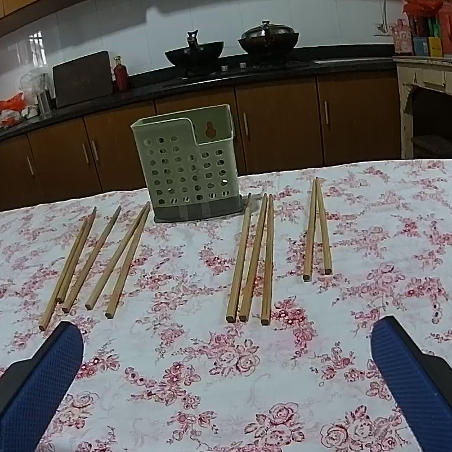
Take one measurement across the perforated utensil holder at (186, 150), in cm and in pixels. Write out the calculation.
Actual span ≈ 12.6 cm
Edges: (144, 173), (235, 158)
Span in the image = √((235 - 144)² + (173 - 158)²) = 92 px
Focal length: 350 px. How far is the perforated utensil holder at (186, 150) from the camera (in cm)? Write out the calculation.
Depth = focal length · actual span / span in the image = 350 · 12.6 / 92 = 47.9 cm
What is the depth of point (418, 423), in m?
0.072
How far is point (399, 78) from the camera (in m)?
1.363
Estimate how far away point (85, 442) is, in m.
0.191
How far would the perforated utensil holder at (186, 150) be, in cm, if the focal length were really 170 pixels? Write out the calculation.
Depth = focal length · actual span / span in the image = 170 · 12.6 / 92 = 23.3 cm
